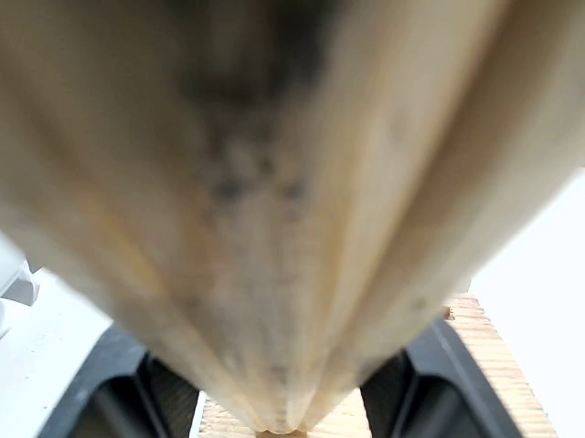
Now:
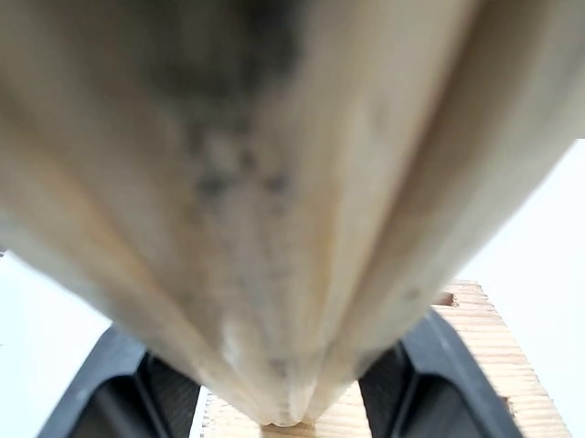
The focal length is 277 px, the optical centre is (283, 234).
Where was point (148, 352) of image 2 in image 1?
on the gripper
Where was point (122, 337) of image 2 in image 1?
on the gripper
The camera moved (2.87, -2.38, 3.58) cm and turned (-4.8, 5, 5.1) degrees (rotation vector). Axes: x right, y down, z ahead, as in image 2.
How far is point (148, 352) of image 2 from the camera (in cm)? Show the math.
Same point in image 1: it moves with the camera, so can't triangulate
Depth ≈ 5.7 cm
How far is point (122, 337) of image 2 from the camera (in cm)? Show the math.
Same point in image 1: it moves with the camera, so can't triangulate
Depth ≈ 6.0 cm
